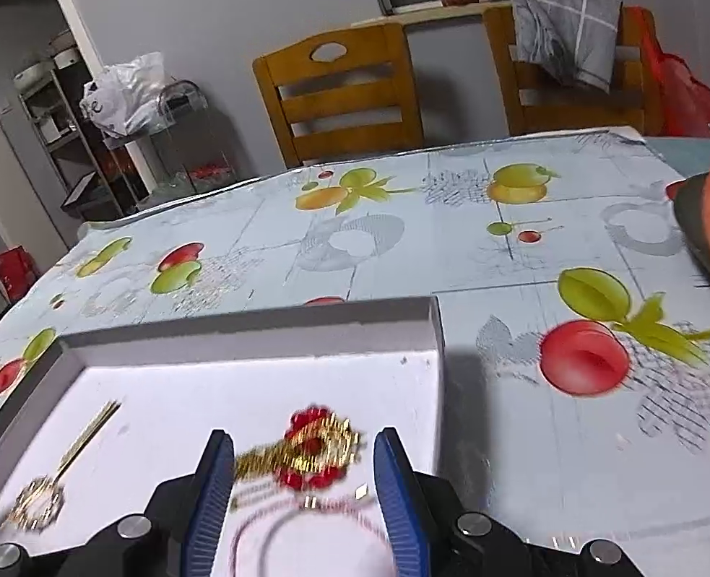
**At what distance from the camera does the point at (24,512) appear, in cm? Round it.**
20cm.

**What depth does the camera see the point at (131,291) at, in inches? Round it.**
16in.

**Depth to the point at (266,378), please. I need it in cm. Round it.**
25cm.

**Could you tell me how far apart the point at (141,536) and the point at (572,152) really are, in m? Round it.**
0.47m.

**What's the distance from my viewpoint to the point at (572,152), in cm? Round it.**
41cm.

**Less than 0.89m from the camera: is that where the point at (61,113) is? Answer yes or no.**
No.

